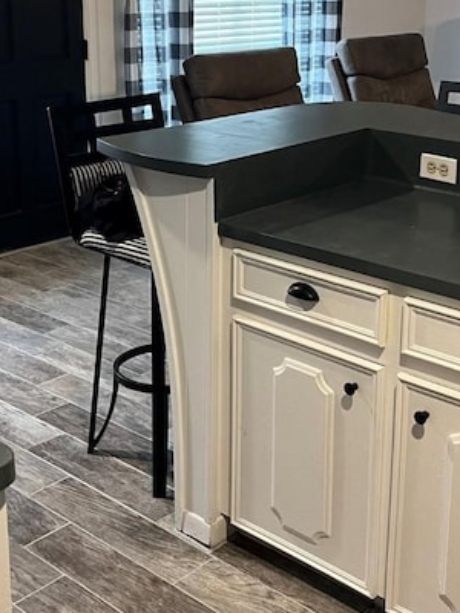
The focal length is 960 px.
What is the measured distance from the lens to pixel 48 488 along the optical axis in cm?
293

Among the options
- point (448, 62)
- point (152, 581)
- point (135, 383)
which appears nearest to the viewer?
point (152, 581)

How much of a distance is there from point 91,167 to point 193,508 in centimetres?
115

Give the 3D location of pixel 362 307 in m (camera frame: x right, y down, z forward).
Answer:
(0.29, 0.00, 2.11)

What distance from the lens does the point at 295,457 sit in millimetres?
2372

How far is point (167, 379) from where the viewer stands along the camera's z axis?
2.72 metres

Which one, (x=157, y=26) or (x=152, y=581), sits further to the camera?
(x=157, y=26)

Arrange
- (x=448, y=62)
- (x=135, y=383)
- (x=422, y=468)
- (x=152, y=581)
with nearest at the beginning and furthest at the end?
(x=422, y=468) → (x=152, y=581) → (x=135, y=383) → (x=448, y=62)

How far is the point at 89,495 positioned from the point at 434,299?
1.35 meters

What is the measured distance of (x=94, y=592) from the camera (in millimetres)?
2490

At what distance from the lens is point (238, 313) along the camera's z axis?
94.0 inches

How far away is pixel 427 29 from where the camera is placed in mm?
7190

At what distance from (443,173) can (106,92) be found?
3.08 m

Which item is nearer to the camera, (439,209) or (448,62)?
(439,209)

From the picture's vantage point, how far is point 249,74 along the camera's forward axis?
14.4 ft

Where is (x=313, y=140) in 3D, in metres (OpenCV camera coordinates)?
(0.22, -0.45, 2.54)

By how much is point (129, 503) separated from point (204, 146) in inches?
42.7

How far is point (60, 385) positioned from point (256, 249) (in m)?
1.54

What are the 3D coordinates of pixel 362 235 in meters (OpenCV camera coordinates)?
(0.31, -0.17, 2.24)

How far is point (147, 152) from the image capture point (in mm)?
2355

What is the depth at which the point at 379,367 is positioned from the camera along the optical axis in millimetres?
2132

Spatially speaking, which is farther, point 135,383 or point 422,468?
point 135,383

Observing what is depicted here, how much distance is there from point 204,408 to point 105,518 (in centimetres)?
53
